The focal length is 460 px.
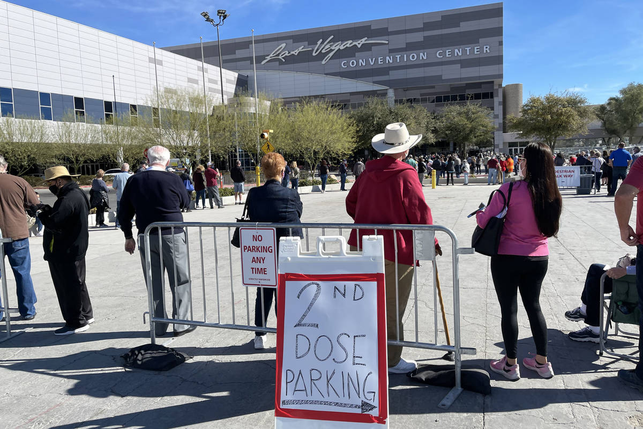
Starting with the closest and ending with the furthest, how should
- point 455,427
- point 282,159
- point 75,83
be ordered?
point 455,427
point 282,159
point 75,83

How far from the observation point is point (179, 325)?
15.8 feet

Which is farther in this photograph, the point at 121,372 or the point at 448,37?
the point at 448,37

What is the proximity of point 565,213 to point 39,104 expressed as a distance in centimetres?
4088

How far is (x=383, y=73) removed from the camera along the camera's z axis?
70.6 meters

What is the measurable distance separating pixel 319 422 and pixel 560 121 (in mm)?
46678

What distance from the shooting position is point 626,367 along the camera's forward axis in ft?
12.4

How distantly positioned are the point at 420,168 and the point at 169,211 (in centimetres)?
3032

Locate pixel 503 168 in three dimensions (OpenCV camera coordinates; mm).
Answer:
(11287, -2867, 28375)

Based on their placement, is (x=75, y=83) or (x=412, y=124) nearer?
(x=75, y=83)

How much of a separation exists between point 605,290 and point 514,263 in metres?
1.18

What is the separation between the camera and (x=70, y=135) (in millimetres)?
37250

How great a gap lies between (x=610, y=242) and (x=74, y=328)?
892cm

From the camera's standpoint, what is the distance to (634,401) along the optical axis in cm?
322

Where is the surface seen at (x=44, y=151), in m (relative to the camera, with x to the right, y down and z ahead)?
(-21.14, -4.81, 35.03)

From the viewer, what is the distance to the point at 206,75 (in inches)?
2351

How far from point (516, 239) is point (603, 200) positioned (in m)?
15.5

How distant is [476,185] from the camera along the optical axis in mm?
27906

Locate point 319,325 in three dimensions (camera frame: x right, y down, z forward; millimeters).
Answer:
(-14, 653, 2707)

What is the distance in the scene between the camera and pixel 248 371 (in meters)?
3.93

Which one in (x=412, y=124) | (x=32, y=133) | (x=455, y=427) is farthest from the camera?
(x=412, y=124)

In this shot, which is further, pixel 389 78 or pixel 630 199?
pixel 389 78

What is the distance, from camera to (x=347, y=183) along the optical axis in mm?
32531
